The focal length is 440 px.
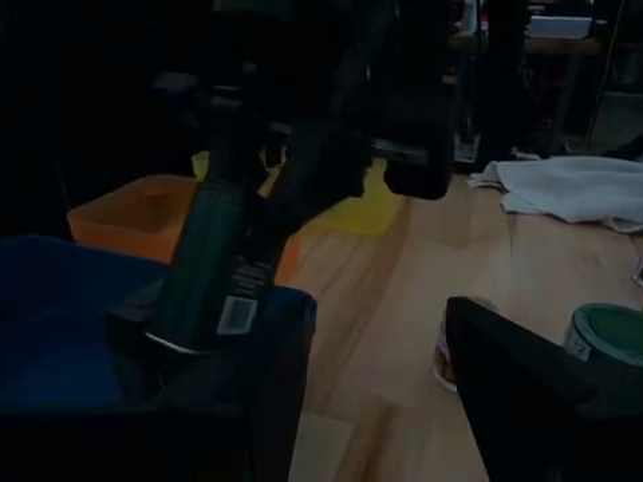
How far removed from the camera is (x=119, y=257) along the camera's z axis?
0.322m

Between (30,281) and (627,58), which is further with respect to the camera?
(627,58)

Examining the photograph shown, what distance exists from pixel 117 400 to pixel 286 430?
25.8 centimetres

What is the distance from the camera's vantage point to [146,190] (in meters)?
0.474

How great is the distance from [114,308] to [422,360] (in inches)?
8.52

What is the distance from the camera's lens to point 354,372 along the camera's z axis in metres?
0.317

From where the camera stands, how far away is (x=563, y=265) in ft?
1.485

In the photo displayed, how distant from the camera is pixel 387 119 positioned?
0.223 m

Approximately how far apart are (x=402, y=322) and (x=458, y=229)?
0.674ft

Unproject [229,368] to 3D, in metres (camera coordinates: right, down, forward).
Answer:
(-0.014, 0.020, 0.069)

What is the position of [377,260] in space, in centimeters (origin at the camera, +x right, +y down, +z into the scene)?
(6.0, 2.1, 46.4)

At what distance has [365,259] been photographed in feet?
1.522

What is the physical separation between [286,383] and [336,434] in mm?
217

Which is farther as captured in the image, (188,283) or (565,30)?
(565,30)

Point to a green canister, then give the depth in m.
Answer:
(208, 273), 0.209 m

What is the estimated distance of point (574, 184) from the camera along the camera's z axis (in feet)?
1.931

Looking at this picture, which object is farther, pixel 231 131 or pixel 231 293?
pixel 231 131

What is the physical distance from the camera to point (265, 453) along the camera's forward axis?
2.60 inches
